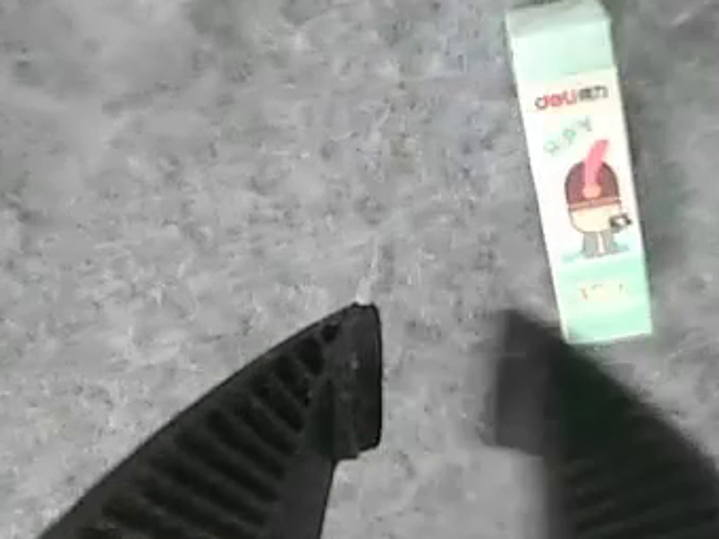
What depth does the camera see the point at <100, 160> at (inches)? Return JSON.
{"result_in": 7.1}

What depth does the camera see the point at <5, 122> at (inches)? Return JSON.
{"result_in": 7.0}

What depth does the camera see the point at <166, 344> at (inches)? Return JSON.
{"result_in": 7.8}

